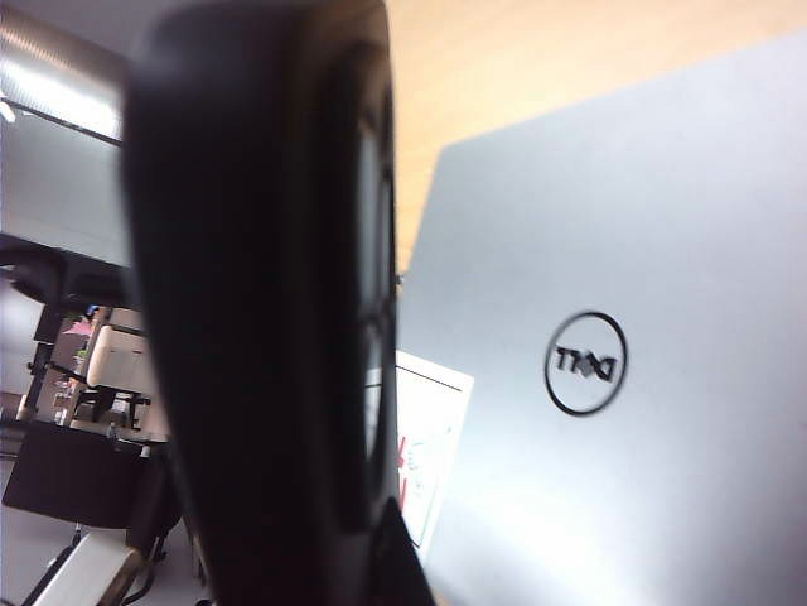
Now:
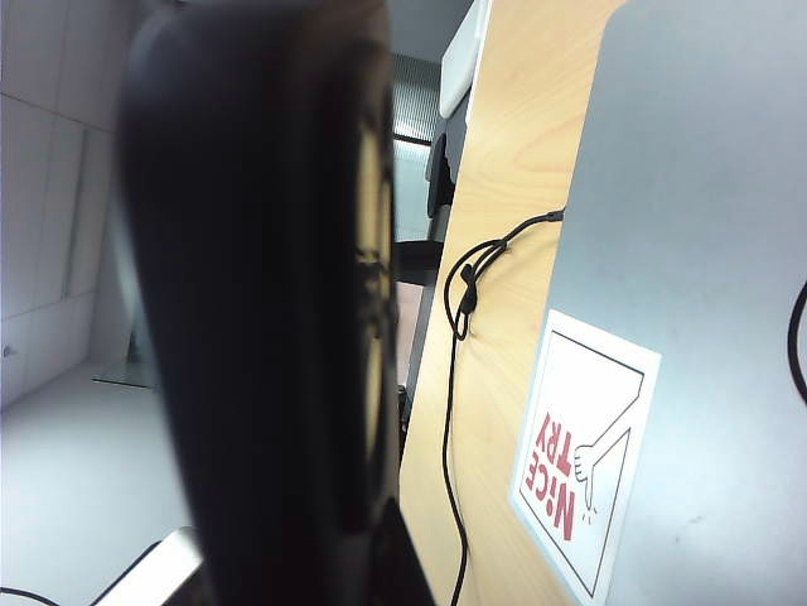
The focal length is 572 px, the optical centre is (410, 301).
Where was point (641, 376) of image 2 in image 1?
[459, 392]
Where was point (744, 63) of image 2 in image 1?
[530, 208]
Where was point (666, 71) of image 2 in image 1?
[484, 199]
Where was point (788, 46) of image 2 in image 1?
[553, 205]
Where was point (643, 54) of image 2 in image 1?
[469, 183]
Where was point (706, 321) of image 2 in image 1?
[502, 357]
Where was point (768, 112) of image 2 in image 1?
[541, 240]
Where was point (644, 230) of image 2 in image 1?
[466, 298]
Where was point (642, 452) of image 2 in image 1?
[459, 442]
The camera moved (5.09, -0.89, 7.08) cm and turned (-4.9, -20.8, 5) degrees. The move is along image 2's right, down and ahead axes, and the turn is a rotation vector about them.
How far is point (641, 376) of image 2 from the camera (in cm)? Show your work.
Same point in image 1: (459, 392)
Lens distortion: small
With the camera's turn undone = (459, 392) rotated by (4.9, 20.8, -5) degrees = (690, 334)
Shift in x = 690 − 641 = 49 px
Pixels from centre = 690 − 410 = 280 px
Depth = (focal length × move right − pixels from centre × move ahead) / shift = (572 × 5.09 − 280 × 7.08) / 49 = (2911.48 − 1982.4) / 49 = 929.08 / 49 = 19.0 cm
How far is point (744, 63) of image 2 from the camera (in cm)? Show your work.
Same point in image 1: (530, 208)
Lens distortion: small
With the camera's turn undone = (530, 208) rotated by (4.9, 20.8, -5) degrees = (768, 115)
Shift in y = 115 − 63 = 52 px
Pixels from centre = 115 − 301 = -186 px
Depth = (focal length × move down − pixels from centre × move ahead) / shift = (572 × (-0.89) − (-186) × 7.08) / 52 = (-509.08 − (-1316.88)) / 52 = 807.8 / 52 = 15.5 cm
